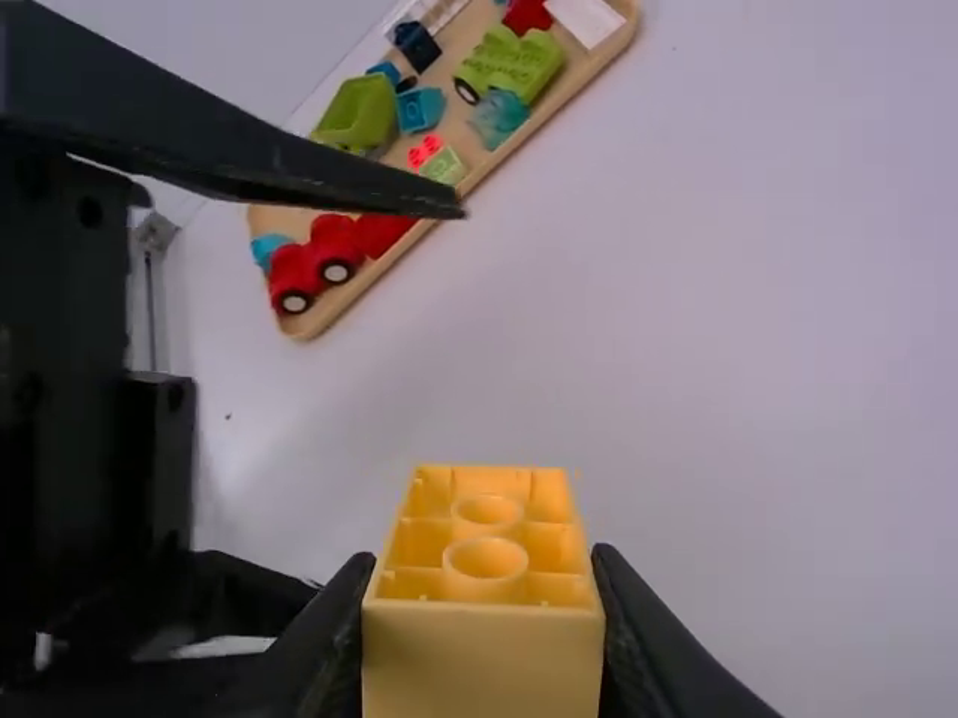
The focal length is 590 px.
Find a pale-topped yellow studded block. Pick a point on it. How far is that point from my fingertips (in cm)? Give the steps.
Where the fingertips would meet: pixel (485, 581), depth ≈ 9.5 cm
Pale-topped yellow studded block: pixel (484, 620), depth ≈ 7.4 cm
Forward = object depth - fingertip depth = 7.4 - 9.5 = -2.1 cm
Right of the fingertips ≈ 0.0 cm
Down from the fingertips ≈ -0.3 cm
Total distance = √(forward² + right² + down²) = √((-2.1)² + 0.0² + (-0.3)²) = 2.1 cm
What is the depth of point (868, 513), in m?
0.230
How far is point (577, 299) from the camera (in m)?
0.356
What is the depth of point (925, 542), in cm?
21.7
